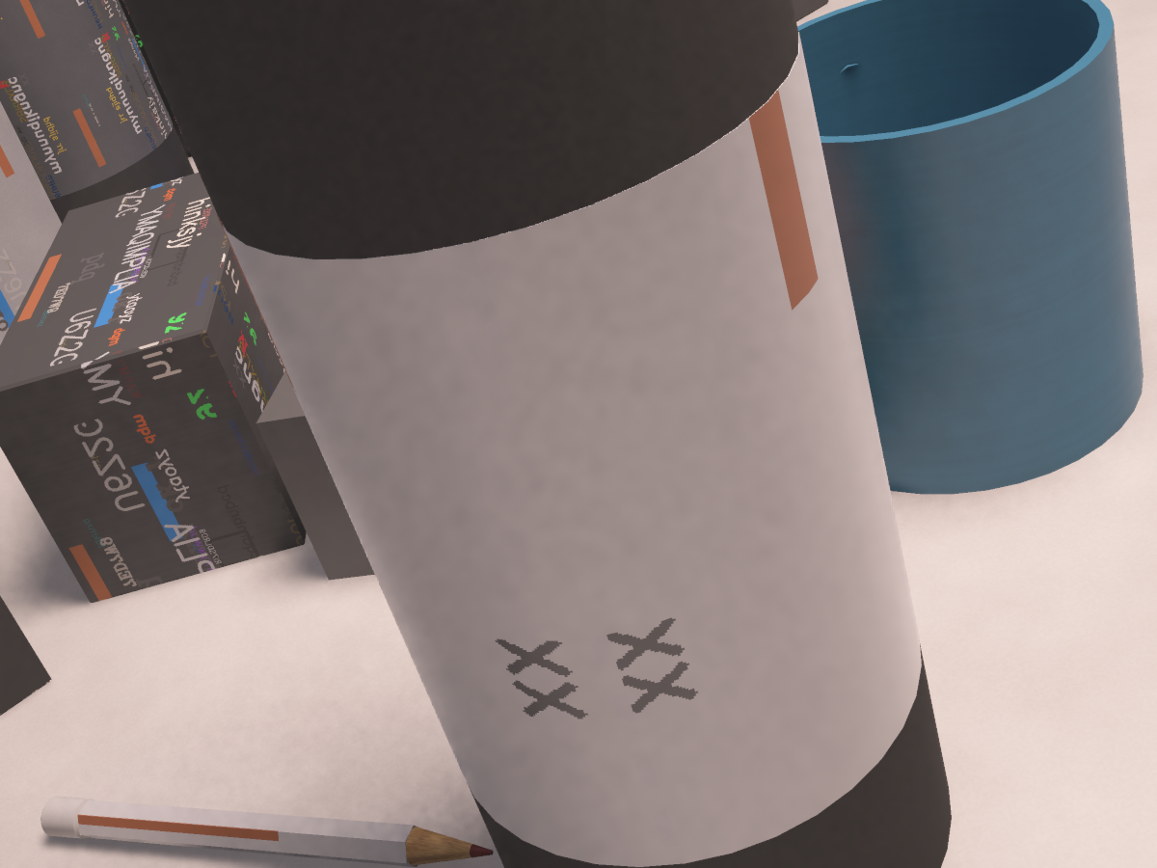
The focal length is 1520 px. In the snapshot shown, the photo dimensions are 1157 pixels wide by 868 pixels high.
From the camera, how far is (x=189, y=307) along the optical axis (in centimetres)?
40.6

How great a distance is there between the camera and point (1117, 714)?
30.0 centimetres

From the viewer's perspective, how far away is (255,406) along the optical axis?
41.7cm

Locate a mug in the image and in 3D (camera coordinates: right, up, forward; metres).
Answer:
(982, 230), at (0.088, 0.044, 0.331)

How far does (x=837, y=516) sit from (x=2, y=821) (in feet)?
0.780

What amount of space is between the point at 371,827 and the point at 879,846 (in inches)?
4.39

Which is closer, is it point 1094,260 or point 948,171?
point 948,171

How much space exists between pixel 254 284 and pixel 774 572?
85 mm

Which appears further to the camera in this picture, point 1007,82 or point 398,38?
point 1007,82

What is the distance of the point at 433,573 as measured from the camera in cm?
22.4

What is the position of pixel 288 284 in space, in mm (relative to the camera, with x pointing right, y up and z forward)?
(-38, 20, 202)

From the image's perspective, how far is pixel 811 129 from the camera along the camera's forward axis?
8.40 inches

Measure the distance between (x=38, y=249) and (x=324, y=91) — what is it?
0.432 meters

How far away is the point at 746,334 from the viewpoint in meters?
0.205

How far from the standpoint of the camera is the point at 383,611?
39.4 cm

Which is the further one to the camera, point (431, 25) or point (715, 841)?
point (715, 841)

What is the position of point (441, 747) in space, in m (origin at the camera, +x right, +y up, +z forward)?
(-0.031, -0.071, 0.345)

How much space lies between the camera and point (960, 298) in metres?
0.340
